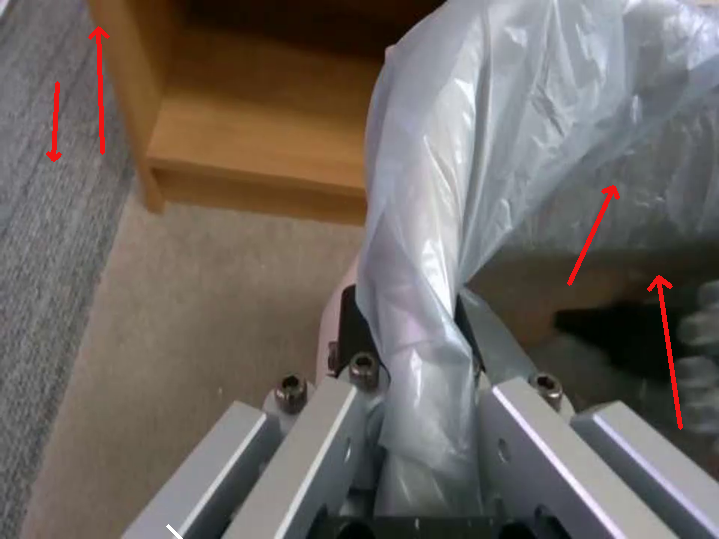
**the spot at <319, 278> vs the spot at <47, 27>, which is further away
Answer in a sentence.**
Of the spot at <319, 278> and the spot at <47, 27>, the one with the larger depth is the spot at <47, 27>.

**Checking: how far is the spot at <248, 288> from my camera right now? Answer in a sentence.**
The distance between the lens and the spot at <248, 288> is 42 cm.

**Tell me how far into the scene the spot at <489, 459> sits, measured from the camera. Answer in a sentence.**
From the lens, the spot at <489, 459> is about 9 cm away.

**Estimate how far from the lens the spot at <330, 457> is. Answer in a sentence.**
Along the camera's viewing axis, the spot at <330, 457> is 8 cm out.

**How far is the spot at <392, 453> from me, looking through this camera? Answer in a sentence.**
The estimated depth of the spot at <392, 453> from the camera is 10 cm.

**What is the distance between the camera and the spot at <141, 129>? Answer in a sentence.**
The distance from the camera to the spot at <141, 129> is 37 cm.

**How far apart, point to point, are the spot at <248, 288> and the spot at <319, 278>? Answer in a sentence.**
In the real scene, the spot at <248, 288> and the spot at <319, 278> are separated by 8 cm, point to point.

